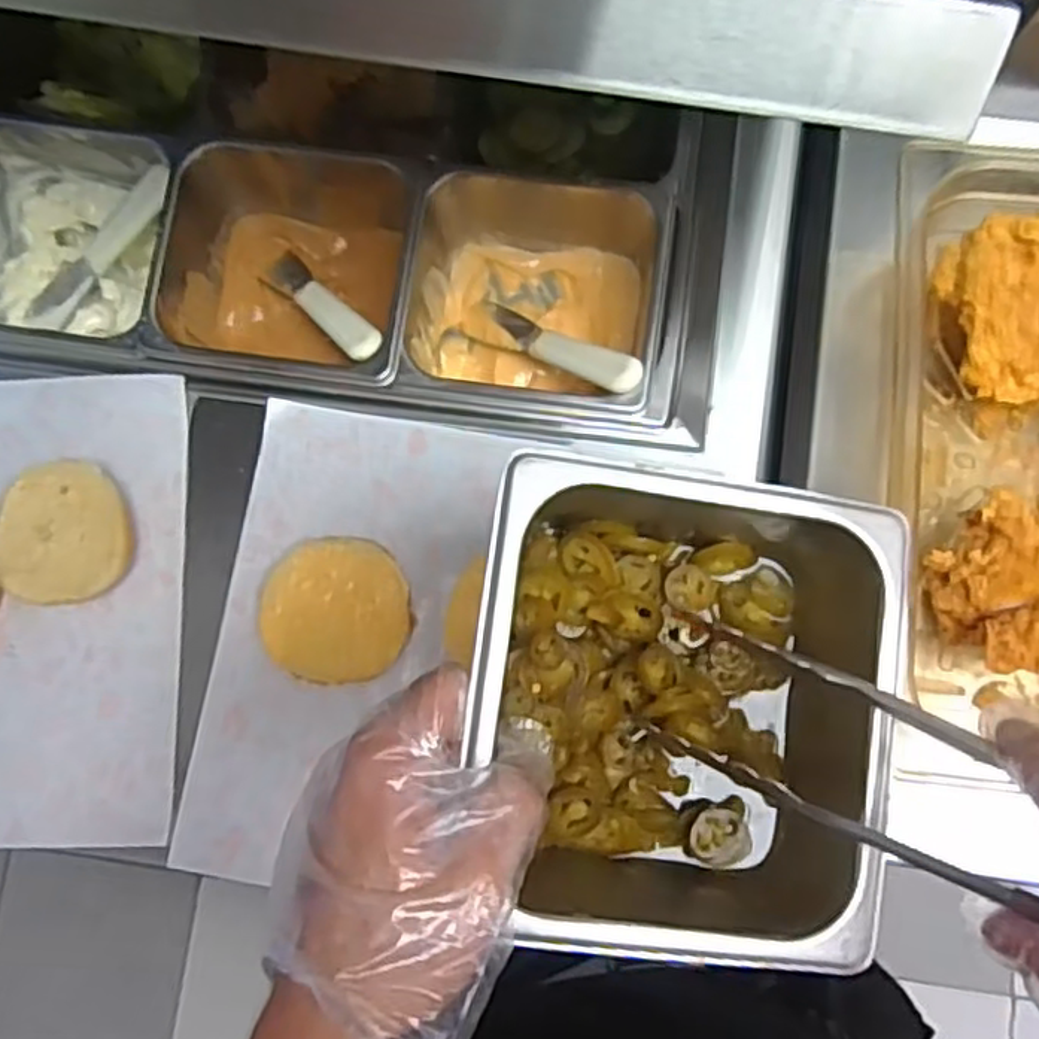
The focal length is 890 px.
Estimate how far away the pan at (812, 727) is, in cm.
35.2
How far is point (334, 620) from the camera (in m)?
0.56
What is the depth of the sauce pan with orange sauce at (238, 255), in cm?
63.0
